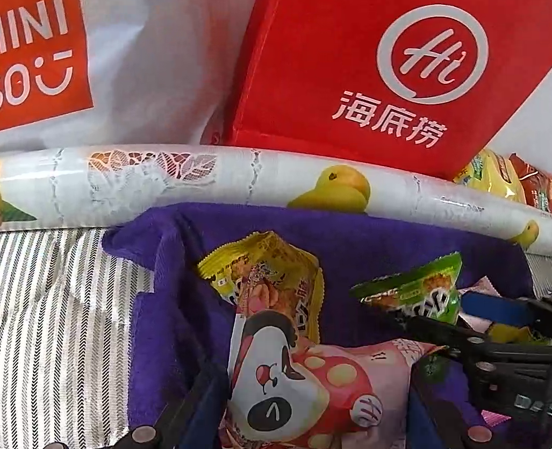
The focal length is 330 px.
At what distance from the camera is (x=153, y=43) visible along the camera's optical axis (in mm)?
153

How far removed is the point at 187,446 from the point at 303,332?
0.12 meters

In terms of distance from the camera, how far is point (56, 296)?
0.18 metres

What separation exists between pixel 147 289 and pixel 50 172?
0.320 ft

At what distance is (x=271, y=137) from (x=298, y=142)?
0.069ft

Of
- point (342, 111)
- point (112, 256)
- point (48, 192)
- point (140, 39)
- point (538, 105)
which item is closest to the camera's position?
point (140, 39)

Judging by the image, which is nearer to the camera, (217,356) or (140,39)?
(140,39)

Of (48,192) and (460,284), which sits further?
(460,284)

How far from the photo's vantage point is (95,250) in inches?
8.04

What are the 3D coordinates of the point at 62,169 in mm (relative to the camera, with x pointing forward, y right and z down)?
(165, -126, -38)

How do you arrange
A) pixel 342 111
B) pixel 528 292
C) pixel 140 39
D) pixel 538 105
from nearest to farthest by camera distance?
pixel 140 39
pixel 342 111
pixel 528 292
pixel 538 105

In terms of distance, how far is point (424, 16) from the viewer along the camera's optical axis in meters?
0.16

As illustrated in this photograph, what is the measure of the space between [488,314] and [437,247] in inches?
3.25

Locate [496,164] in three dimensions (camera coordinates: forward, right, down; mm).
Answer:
(355, 278, -90)

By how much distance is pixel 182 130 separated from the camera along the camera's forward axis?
22.7 centimetres

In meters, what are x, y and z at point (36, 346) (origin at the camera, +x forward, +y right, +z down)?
(0.153, -0.149, 0.064)

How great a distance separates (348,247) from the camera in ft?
0.78

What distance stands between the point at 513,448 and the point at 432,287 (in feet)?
0.42

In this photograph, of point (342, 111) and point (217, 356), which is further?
point (342, 111)

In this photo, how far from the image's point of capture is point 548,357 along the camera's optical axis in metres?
0.10

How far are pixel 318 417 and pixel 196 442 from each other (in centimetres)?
3.6

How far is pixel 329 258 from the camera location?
0.23 m

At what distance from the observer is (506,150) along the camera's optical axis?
42.6 centimetres
